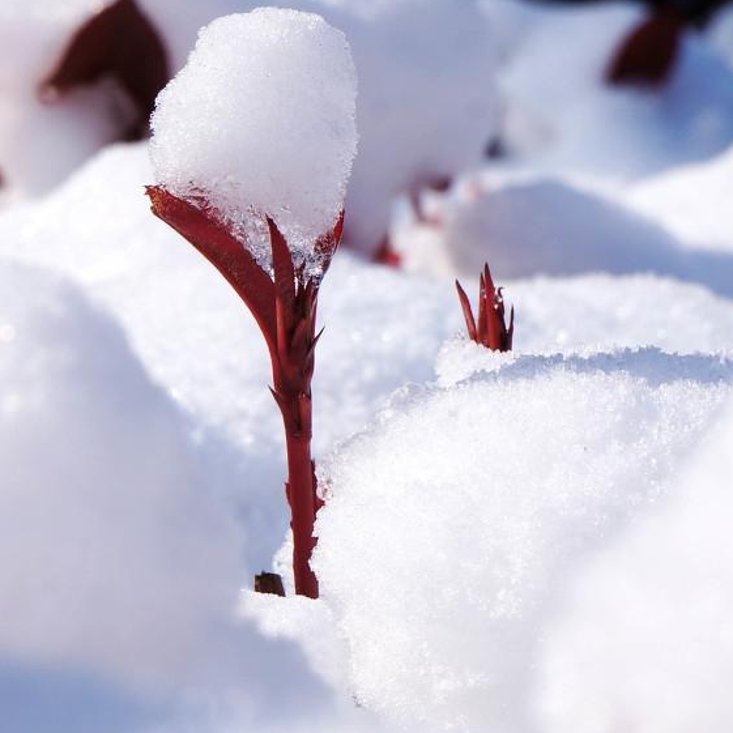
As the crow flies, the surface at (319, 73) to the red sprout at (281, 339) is 3.5 centimetres.
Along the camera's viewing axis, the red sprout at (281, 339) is 30.0 centimetres out.
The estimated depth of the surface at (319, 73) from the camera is 28.7 centimetres.
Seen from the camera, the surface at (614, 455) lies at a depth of 28.0 centimetres.
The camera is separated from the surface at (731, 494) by 22.6 centimetres.
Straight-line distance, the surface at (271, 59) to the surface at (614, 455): 6.3 centimetres.
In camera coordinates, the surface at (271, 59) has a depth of 28.6 centimetres.
